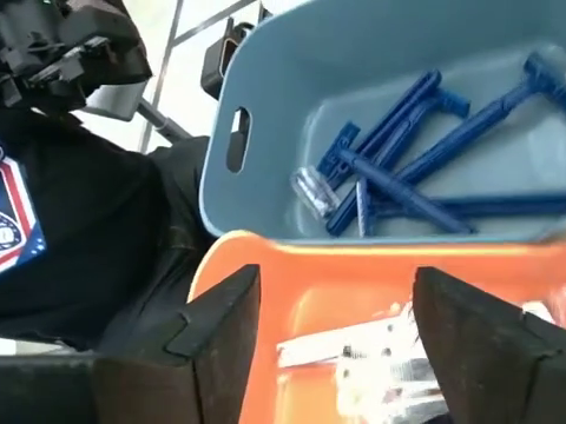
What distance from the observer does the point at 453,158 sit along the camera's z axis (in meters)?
0.22

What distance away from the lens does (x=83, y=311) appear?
1.950ft

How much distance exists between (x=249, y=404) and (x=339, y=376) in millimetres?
50

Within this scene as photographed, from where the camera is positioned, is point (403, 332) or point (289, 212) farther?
point (289, 212)

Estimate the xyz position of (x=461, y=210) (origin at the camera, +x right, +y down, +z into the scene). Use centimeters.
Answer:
(9.6, -0.1, 20.1)

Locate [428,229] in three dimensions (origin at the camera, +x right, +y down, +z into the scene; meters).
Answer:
(0.083, 0.010, 0.213)

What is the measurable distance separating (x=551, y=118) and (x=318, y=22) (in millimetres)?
135

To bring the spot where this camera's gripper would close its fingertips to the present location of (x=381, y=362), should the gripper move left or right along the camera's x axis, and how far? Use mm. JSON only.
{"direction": "right", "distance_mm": 36}

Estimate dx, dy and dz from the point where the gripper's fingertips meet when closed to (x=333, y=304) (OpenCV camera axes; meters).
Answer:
(0.014, 0.034, 0.109)

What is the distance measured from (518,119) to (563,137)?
0.02 m

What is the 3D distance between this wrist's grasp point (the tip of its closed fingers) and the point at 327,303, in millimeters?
117

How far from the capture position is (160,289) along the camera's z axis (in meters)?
0.64

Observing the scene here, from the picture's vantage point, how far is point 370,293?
208 millimetres

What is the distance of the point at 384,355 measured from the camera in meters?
0.19

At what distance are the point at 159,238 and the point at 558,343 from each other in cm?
66.7

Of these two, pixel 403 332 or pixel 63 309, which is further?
pixel 63 309

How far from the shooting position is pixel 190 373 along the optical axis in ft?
0.18

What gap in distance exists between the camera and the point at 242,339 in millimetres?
84

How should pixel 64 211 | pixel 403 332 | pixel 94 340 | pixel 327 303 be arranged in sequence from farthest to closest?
pixel 94 340
pixel 64 211
pixel 327 303
pixel 403 332

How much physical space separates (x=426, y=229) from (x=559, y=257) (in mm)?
82

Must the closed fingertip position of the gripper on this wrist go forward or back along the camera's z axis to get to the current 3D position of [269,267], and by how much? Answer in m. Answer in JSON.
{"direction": "forward", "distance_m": 0.095}

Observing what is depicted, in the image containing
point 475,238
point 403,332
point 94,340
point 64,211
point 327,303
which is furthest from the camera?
point 94,340

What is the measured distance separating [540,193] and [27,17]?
39.4cm

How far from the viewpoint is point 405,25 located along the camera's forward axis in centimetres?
21.0

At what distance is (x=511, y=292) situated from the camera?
164 mm

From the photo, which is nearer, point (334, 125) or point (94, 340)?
point (334, 125)

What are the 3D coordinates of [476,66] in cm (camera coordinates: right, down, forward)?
(11.5, -8.6, 22.0)
